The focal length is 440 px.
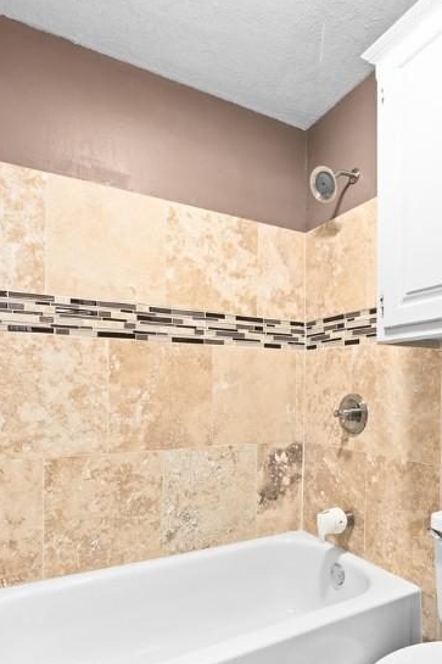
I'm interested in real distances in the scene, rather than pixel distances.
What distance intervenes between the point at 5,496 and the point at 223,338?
1083 mm

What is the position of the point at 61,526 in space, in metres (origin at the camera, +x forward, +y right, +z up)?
(1.68, -0.62, -0.76)

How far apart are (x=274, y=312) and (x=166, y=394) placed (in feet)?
2.27

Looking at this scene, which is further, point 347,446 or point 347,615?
point 347,446

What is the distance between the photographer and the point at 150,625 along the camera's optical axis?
169 cm

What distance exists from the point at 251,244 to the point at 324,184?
0.43 metres

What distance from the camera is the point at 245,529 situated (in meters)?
2.01

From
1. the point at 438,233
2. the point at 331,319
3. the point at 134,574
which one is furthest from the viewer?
the point at 331,319

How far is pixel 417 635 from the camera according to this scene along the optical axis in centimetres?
144

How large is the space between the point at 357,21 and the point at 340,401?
1.49 meters

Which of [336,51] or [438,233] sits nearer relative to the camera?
[438,233]

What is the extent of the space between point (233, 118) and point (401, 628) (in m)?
2.31

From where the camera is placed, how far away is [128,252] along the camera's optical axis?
1.92m

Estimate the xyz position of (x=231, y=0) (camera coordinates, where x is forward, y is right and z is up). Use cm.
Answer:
(171, 5, 116)

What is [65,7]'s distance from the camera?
1.81m

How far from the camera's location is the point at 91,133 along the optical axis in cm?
194

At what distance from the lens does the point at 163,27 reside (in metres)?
1.86

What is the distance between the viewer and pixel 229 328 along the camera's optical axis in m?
2.08

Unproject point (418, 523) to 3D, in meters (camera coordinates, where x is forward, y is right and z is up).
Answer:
(1.52, 0.74, -0.72)

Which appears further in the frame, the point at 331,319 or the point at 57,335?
the point at 331,319

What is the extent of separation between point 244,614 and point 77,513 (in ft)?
2.89

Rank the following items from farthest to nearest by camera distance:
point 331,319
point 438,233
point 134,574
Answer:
1. point 331,319
2. point 134,574
3. point 438,233

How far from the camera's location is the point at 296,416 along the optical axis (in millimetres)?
2206
